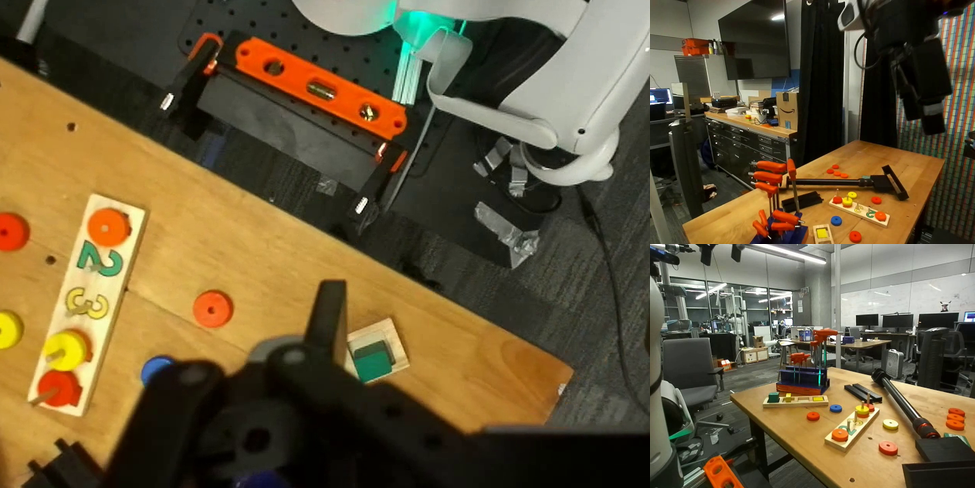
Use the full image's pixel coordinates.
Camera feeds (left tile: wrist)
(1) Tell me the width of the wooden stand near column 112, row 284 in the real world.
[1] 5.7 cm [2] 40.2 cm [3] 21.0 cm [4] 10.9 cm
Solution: [1]
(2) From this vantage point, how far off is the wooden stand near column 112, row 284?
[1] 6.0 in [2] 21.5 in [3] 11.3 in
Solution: [2]
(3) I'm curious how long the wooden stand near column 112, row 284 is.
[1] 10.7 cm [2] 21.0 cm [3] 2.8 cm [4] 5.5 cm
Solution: [2]
